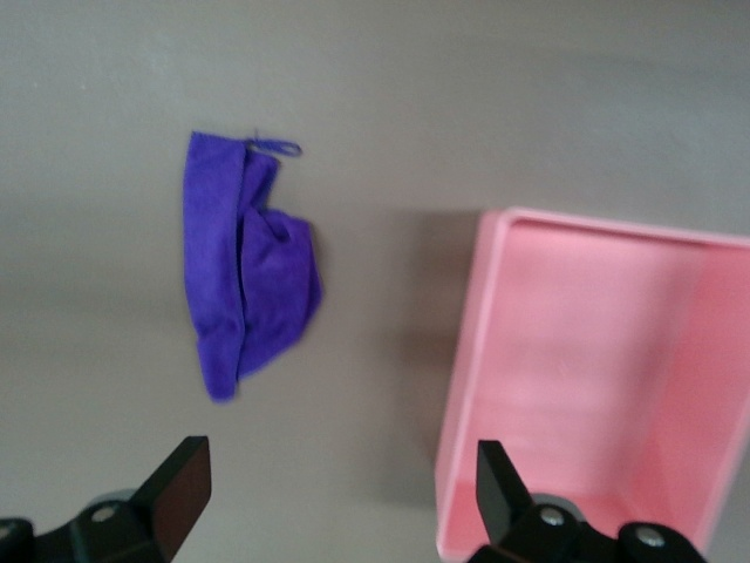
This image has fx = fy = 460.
If the image were rotated 180 degrees, which side would the cloth at column 253, row 293 be on, left or right? Right
Would the cloth at column 253, row 293 mostly fit inside a crop of the image's left half? Yes
